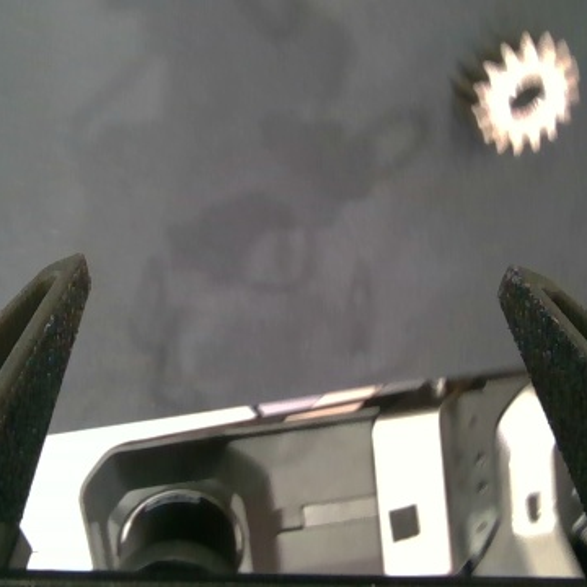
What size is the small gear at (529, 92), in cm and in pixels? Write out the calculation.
Real size ≈ 4.3 cm
Edges: (474, 120), (576, 69)
Size in pixels = √((576 - 474)² + (120 - 69)²) = 114 px
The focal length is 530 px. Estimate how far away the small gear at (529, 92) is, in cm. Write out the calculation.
Depth = focal length × real size / size in pixels = 530 × 4.3 / 114 = 20.0 cm
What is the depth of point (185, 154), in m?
0.24
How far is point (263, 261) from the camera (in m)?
0.27
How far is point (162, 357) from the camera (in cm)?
30.2
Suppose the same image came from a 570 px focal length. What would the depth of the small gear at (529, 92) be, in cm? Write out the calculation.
Depth = focal length × real size / size in pixels = 570 × 4.3 / 114 = 21.5 cm
